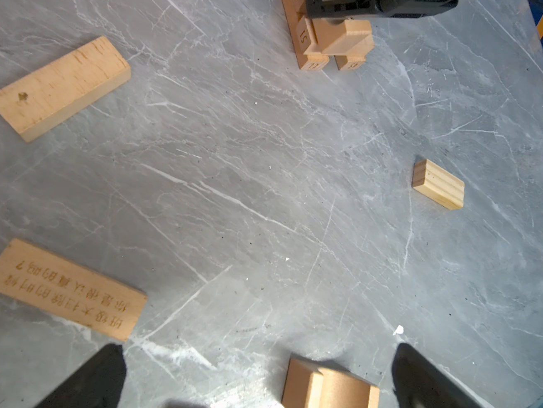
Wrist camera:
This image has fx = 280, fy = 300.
1. Relative to my gripper, is the tan wood block located at (37, 102) on the left or the right? Tell me briefly.
Left, no doubt.
2. How far is the tan wood block located at (37, 102) in front of your fingers, counting only the direction they point? Round it. Tell me briefly.
11 centimeters forward.
